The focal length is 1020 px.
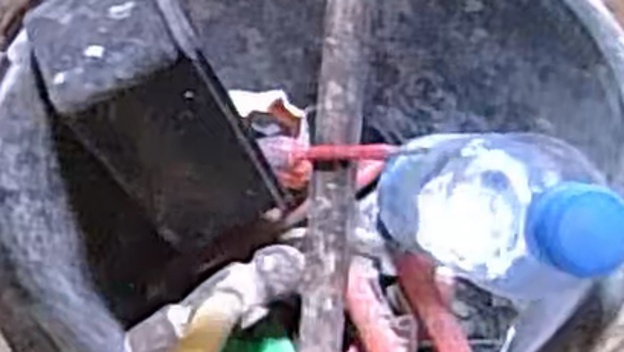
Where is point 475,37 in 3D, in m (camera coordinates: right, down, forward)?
(0.081, -0.069, 0.509)

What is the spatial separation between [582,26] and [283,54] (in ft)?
0.567

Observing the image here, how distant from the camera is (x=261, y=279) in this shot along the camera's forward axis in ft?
1.605

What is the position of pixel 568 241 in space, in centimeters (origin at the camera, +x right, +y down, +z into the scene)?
(8.7, 2.2, 34.4)

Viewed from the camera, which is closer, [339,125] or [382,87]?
[339,125]

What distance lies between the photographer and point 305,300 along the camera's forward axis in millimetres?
501

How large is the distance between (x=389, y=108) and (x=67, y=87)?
21.6 centimetres

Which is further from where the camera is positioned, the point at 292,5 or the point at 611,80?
the point at 292,5

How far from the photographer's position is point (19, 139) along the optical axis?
450mm

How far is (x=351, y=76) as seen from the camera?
1.628 feet

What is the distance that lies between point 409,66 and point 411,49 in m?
0.011

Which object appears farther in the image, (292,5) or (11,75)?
(292,5)

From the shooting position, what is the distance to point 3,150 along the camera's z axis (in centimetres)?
43.9

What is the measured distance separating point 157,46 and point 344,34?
0.400 feet

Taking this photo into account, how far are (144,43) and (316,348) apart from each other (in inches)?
7.09

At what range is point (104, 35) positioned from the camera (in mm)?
417

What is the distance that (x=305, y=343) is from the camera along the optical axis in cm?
50.1

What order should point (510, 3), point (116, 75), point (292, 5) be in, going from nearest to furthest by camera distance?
point (116, 75), point (510, 3), point (292, 5)

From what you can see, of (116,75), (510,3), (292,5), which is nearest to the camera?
(116,75)

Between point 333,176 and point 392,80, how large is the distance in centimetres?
8.8

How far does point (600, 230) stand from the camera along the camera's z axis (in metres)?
0.339

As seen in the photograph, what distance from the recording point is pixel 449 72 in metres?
0.536

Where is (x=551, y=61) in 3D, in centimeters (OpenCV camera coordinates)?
(11.1, -5.3, 47.3)
